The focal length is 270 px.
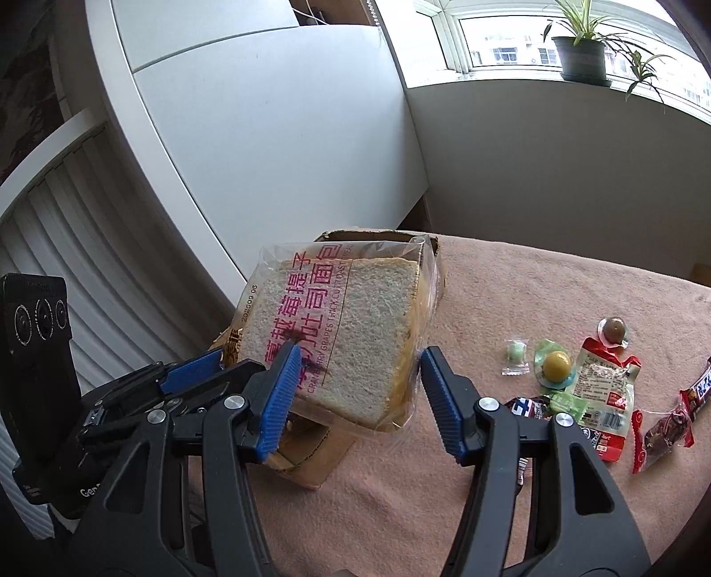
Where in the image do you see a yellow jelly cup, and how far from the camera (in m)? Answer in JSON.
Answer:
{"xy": [557, 363], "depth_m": 0.174}

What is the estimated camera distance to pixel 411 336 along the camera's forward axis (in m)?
0.102

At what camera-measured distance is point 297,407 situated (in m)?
0.124

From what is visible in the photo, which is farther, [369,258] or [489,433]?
[369,258]

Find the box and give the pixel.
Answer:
(307,452)

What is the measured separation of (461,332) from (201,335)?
0.434 m

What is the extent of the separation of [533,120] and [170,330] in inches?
35.00

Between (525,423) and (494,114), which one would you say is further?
(494,114)

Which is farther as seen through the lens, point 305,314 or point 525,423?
point 305,314

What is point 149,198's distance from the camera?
241mm

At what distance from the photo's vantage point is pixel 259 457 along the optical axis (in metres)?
0.060

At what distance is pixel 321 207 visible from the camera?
1.519 feet

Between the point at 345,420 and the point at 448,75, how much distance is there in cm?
133.4

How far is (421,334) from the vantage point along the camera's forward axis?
0.350ft

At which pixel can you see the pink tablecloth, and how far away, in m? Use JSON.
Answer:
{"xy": [534, 293], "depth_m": 0.251}

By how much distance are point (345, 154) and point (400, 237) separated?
0.941 feet

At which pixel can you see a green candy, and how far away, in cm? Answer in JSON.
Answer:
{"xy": [515, 353], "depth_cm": 20.6}

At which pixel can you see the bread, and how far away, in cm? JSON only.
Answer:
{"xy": [352, 328], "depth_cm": 11.2}

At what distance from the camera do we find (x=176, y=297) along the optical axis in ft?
1.287

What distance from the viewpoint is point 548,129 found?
0.463 meters

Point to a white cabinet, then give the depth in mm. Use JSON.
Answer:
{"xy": [267, 134], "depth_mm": 346}

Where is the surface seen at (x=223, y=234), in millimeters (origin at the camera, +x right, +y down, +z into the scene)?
(-175, -60, 325)

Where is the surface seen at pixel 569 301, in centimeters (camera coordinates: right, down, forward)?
(22.5, 2.2, 22.5)
